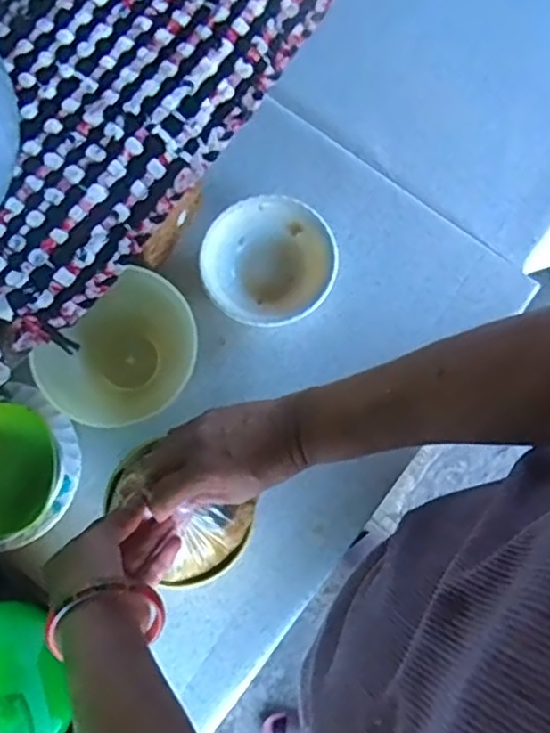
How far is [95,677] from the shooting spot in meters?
0.365

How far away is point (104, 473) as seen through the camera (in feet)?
1.895

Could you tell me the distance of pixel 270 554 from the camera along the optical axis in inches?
22.06

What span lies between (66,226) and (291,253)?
0.214m

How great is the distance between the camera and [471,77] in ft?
2.158

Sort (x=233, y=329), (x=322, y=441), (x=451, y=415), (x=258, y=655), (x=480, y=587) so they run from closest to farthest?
1. (x=480, y=587)
2. (x=451, y=415)
3. (x=322, y=441)
4. (x=258, y=655)
5. (x=233, y=329)

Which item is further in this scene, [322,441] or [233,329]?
[233,329]

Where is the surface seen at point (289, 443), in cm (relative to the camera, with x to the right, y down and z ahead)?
(1.0, 5.3, 44.8)

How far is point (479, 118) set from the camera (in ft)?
2.134

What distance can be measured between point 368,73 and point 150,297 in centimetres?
31.1

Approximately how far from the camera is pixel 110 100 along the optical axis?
479mm

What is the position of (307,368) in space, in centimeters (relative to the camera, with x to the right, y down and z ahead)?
(3.0, 0.2, 59.5)

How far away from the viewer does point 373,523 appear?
48.98 inches

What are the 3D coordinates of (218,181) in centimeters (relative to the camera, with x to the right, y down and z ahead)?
(-5.1, -16.9, 62.1)

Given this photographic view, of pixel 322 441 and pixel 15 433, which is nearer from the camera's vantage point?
pixel 322 441

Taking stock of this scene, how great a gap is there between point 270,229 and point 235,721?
0.961 meters

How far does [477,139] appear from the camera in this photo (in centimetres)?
64.4

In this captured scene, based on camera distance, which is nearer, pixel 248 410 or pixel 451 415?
pixel 451 415

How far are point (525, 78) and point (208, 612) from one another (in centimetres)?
58.1

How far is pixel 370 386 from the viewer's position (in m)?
0.424

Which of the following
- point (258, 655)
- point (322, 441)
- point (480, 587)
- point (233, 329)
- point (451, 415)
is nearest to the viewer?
point (480, 587)

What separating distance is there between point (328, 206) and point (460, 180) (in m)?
0.128

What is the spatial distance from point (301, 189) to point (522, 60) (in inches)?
10.07
